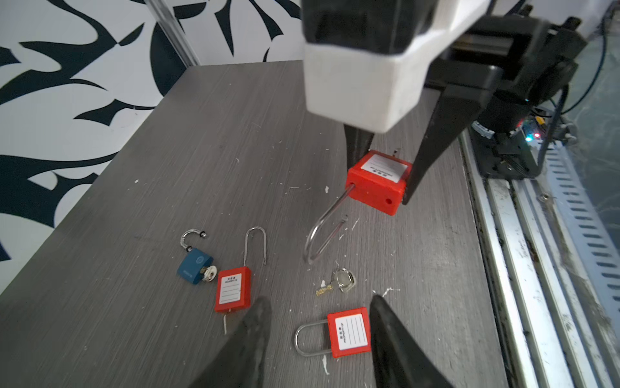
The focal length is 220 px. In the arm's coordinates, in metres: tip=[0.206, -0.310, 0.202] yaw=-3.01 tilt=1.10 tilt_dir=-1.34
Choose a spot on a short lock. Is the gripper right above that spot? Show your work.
Short lock: pixel (349, 330)
Spot straight below the gripper: (346, 336)
Offset right in the picture ≈ 0.003 m
Offset up in the picture ≈ 0.005 m
Picture right, in the arm's axes = (cos(yaw), sin(yaw)) = (cos(-3.01), sin(-3.01)) = (-0.991, -0.131)
Picture up, in the arm's axes = (-sin(yaw), cos(yaw)) = (0.131, -0.991)
Move = offset right · picture right + offset up · picture up = 0.003 · (-0.991, -0.131) + 0.005 · (0.131, -0.991) = (-0.002, -0.005) m
Goal = tip + move = (0.206, -0.310) + (-0.002, -0.005) = (0.204, -0.315) m
Distance to move = √((-0.002)² + (-0.005)²) = 0.005 m
Lined up (within 0.02 m)? 0.005 < 0.02, so yes
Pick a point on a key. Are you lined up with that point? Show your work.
Key: pixel (342, 280)
Spot straight below the gripper: (346, 336)
Offset right in the picture ≈ -0.001 m
Offset up in the picture ≈ 0.058 m
Picture right, in the arm's axes = (cos(yaw), sin(yaw)) = (cos(-3.01), sin(-3.01)) = (-0.991, -0.131)
Picture up, in the arm's axes = (-sin(yaw), cos(yaw)) = (0.131, -0.991)
Move = offset right · picture right + offset up · picture up = -0.001 · (-0.991, -0.131) + 0.058 · (0.131, -0.991) = (0.009, -0.057) m
Goal = tip + move = (0.206, -0.310) + (0.009, -0.057) = (0.215, -0.367) m
Distance to move = √(0.009² + (-0.057)²) = 0.058 m
Lined up (within 0.02 m)? 0.058 ≥ 0.02, so no
